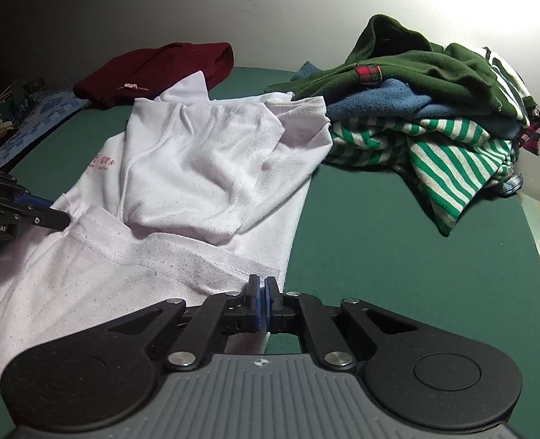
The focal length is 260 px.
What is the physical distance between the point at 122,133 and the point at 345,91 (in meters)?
0.263

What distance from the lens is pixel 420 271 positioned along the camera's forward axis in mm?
191

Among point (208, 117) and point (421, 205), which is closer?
point (421, 205)

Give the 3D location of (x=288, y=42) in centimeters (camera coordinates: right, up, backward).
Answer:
(3.9, 35.2, -44.8)

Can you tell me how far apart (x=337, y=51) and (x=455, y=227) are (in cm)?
40.0

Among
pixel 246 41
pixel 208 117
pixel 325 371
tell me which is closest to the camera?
pixel 325 371

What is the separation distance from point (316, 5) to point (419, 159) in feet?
1.215

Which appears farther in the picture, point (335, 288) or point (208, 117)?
point (208, 117)

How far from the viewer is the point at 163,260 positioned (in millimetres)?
167

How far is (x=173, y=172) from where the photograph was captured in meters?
0.228

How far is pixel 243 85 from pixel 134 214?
1.108 ft

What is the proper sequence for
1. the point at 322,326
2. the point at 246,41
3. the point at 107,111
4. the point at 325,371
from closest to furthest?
the point at 325,371 → the point at 322,326 → the point at 107,111 → the point at 246,41

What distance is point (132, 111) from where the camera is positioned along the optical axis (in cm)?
32.1

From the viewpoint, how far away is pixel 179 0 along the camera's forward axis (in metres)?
0.414

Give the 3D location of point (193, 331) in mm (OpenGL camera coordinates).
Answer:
(-21, -32, -69)

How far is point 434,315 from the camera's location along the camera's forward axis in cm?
16.5

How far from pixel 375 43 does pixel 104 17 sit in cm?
68.4

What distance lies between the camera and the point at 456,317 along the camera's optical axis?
6.37 inches

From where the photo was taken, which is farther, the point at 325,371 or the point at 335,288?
the point at 335,288

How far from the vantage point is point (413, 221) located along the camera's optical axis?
0.226 meters

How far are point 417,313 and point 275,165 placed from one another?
172 millimetres

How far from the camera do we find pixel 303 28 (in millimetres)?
418

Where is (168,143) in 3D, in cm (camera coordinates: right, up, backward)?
(-11.3, 8.5, -27.5)
